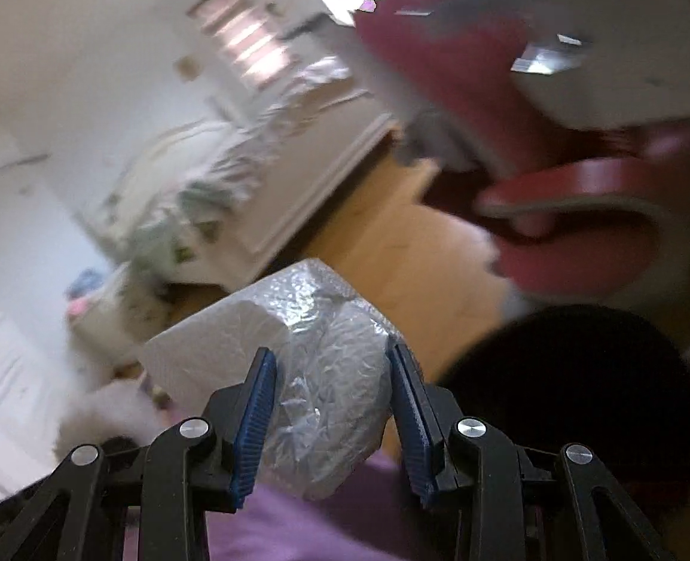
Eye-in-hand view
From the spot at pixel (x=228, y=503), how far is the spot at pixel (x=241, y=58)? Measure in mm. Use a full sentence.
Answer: The distance of the spot at pixel (x=228, y=503) from the spot at pixel (x=241, y=58) is about 4481 mm.
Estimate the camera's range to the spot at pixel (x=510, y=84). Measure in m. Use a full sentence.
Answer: The distance from the camera to the spot at pixel (x=510, y=84) is 0.346 m.
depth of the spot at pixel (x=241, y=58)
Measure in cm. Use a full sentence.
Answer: The depth of the spot at pixel (x=241, y=58) is 355.8 cm.
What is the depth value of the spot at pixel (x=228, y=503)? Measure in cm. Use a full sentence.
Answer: The spot at pixel (x=228, y=503) appears at a camera distance of 6.6 cm.
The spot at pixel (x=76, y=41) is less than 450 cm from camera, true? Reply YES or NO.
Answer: YES
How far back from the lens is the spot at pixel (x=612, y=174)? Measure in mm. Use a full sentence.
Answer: The spot at pixel (x=612, y=174) lies at roughly 255 mm from the camera.
